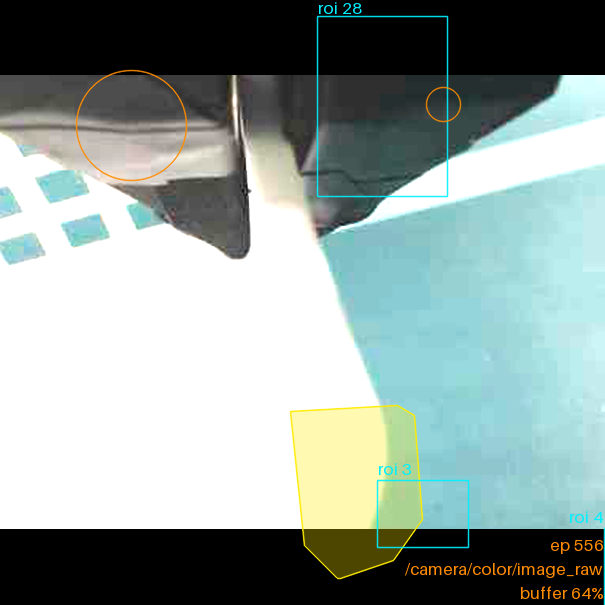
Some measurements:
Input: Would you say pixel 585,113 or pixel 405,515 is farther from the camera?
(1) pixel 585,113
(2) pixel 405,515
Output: 1
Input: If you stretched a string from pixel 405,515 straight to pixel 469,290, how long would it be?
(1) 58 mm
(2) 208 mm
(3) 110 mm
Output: 1
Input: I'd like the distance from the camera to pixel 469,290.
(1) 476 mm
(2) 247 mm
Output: 2
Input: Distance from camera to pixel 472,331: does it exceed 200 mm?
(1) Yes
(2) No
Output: 1
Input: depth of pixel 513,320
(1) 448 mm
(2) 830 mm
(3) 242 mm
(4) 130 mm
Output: 3
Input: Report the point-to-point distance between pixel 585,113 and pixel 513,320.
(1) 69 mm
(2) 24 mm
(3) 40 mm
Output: 1
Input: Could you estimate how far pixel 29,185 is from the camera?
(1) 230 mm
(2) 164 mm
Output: 1
